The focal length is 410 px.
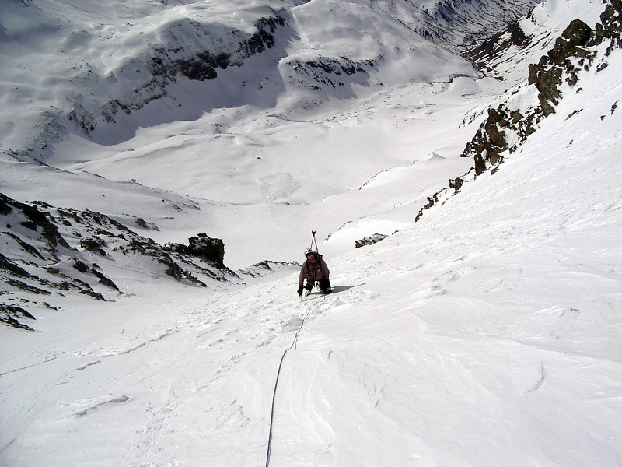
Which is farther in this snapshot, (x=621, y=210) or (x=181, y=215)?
(x=181, y=215)

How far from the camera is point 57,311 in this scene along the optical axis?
11.0 metres

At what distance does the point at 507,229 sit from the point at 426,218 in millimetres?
10845

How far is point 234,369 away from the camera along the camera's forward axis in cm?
445

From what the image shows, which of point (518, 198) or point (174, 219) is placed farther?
point (174, 219)

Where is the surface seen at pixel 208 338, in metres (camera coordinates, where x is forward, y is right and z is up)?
(6.54, -1.61, -1.65)

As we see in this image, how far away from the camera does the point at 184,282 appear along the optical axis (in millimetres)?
18703

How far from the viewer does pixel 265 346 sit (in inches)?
203

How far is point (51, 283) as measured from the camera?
1344 cm

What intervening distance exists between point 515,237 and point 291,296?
4.77m

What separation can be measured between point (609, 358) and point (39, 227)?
20.4m

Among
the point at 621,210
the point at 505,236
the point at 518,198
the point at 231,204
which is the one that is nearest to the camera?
the point at 621,210

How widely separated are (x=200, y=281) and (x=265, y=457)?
18.1 m

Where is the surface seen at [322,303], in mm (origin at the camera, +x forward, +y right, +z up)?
(7156, 194, -1214)

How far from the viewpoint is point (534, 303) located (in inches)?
145

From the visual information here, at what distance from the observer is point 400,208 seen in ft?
101

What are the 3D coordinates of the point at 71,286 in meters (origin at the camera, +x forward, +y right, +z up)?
(13.60, -7.86, -1.75)

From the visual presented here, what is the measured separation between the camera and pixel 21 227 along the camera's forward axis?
17.1 m

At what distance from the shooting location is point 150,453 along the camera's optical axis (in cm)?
300

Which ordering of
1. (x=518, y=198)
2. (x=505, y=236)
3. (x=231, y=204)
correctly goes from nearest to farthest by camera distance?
1. (x=505, y=236)
2. (x=518, y=198)
3. (x=231, y=204)

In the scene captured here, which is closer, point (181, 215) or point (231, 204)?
point (181, 215)

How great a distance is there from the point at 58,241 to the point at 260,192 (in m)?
48.0

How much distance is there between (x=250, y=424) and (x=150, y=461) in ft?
2.36
